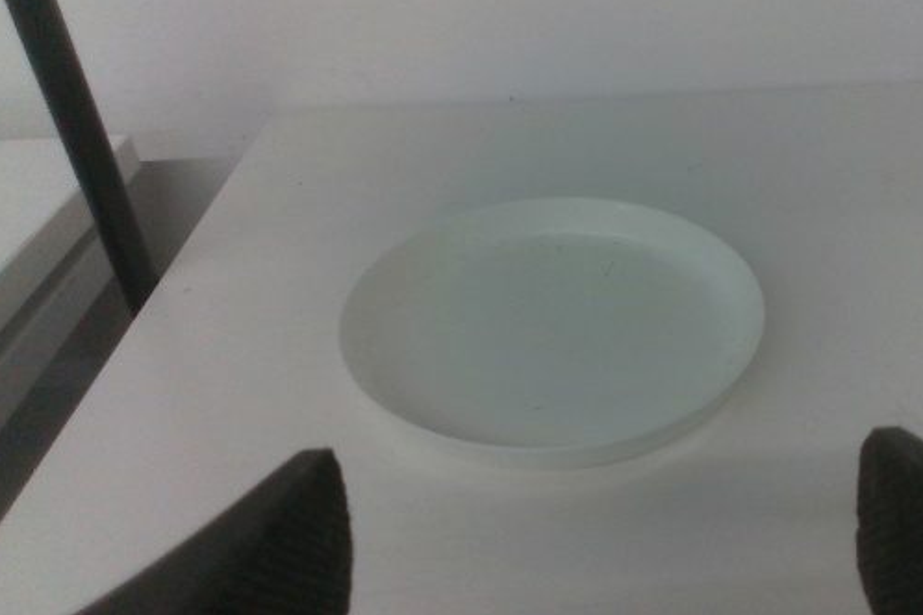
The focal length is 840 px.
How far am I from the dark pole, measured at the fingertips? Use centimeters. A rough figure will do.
Roughly 36 cm.

